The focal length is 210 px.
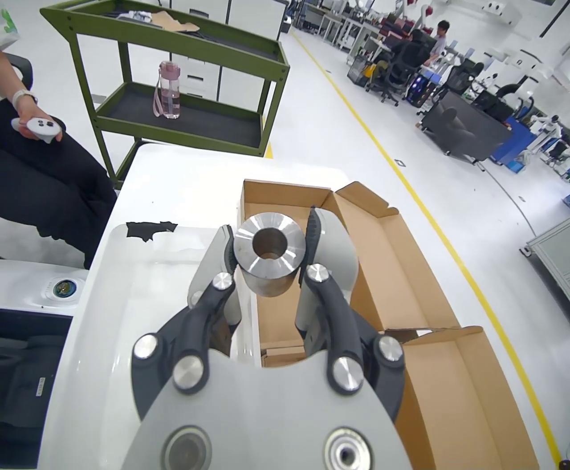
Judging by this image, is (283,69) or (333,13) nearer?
(283,69)

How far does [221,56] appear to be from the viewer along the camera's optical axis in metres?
0.601

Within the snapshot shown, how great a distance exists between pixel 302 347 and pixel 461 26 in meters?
6.876

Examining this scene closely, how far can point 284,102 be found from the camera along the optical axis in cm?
222.7

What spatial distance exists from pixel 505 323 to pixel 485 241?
0.785 m

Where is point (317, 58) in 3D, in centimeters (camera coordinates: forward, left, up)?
(367.7, -66.6, 296.9)

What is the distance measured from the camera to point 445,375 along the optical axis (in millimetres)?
335

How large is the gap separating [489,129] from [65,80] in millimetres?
4304

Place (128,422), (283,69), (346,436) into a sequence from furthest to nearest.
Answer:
(283,69)
(128,422)
(346,436)

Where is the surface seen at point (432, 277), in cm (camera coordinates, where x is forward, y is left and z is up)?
(48.6, -36.0, -12.3)

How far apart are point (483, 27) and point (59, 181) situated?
22.433 ft

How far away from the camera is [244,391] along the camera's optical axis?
5.3cm

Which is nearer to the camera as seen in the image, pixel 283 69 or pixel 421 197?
pixel 283 69

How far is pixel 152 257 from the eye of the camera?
0.356 m

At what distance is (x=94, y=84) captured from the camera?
1.550m

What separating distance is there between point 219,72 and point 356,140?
1.421 meters

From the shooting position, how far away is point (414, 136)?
9.029 ft

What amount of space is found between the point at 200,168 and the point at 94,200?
0.323 m

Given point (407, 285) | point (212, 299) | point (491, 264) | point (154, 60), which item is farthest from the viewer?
point (154, 60)

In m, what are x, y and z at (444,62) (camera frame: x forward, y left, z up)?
(3.362, -2.829, 2.786)

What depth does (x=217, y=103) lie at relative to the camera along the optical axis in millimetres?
1001

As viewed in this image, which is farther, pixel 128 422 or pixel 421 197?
pixel 421 197

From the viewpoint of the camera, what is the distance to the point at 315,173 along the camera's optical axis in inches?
25.09
